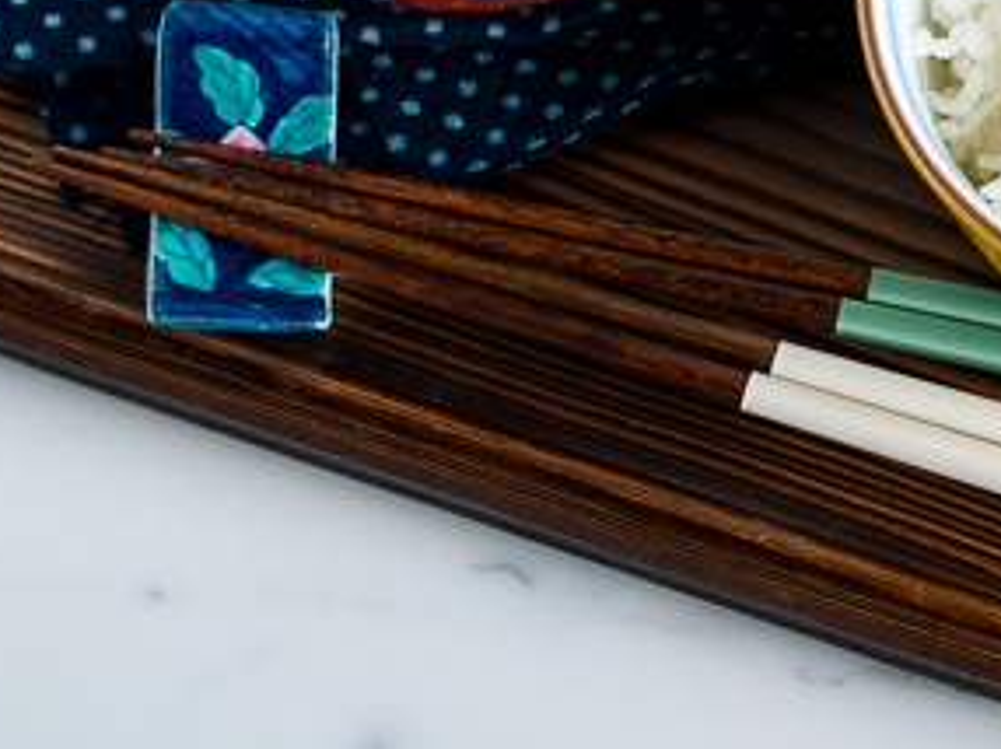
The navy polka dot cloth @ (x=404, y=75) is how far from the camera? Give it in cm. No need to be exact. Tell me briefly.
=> 70 cm or so.
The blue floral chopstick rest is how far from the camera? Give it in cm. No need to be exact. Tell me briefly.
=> 70 cm or so.
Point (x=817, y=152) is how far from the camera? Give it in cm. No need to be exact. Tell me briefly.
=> 71 cm or so.
